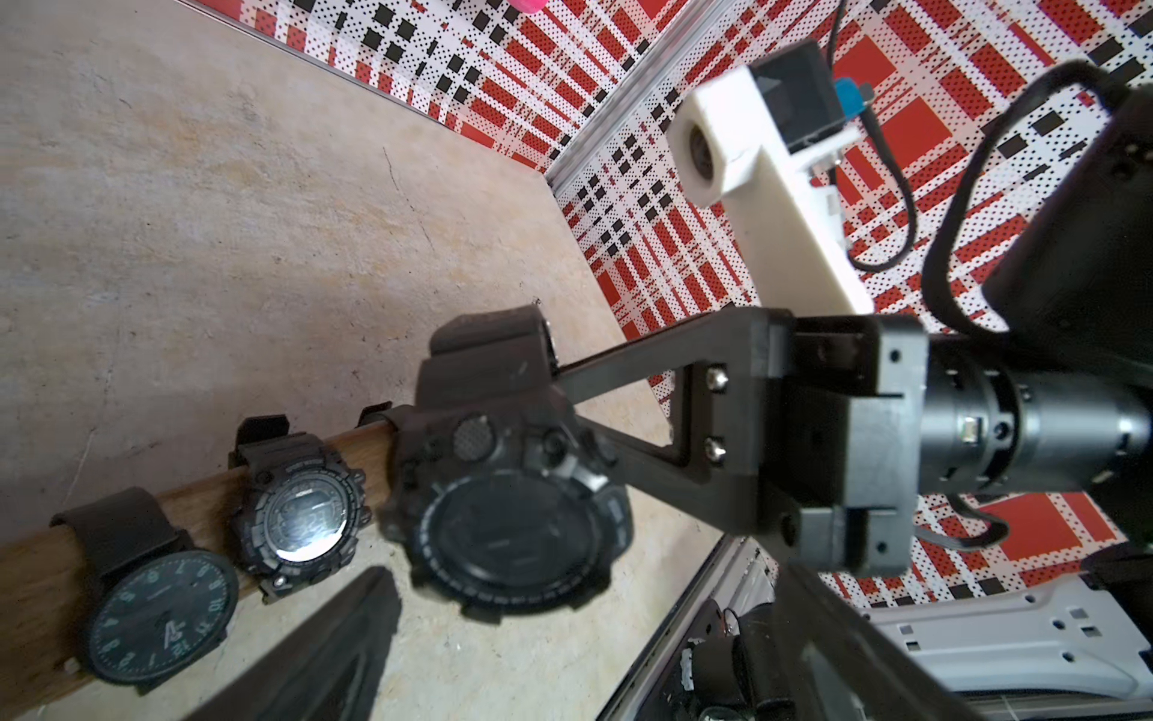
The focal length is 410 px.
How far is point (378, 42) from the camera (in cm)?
54.3
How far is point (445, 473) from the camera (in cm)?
7.7
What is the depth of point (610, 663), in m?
0.376
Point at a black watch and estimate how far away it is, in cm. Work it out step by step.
Position in the image: (166, 587)
Edge pixels: (113, 495), (177, 672)
Span in pixels = sqrt((177 - 113)^2 + (672 - 495)^2) = 188 px
Actual span ≈ 6.4 cm
Distance = focal length * actual span / span in pixels = 410 * 6.4 / 188 = 14.0 cm
